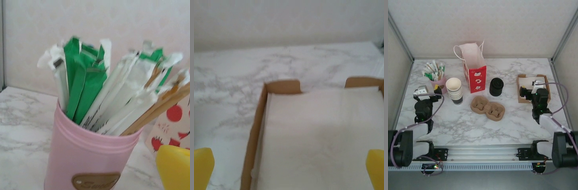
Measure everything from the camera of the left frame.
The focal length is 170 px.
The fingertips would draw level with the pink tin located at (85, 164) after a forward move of 4.7cm.
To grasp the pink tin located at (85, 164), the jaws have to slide right.
